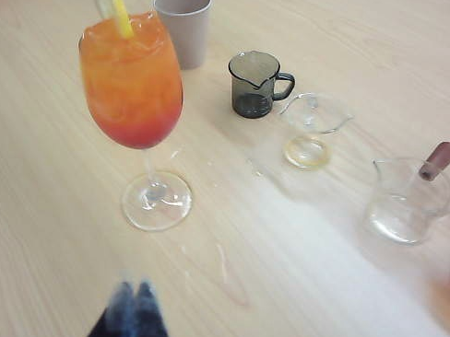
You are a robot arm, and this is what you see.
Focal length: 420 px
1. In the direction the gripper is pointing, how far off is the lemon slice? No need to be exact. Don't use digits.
two hundred thirty-five millimetres
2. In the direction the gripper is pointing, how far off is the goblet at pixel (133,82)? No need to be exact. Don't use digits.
one hundred ninety-nine millimetres
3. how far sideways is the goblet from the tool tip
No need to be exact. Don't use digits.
left twenty-five millimetres
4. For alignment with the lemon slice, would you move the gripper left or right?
left
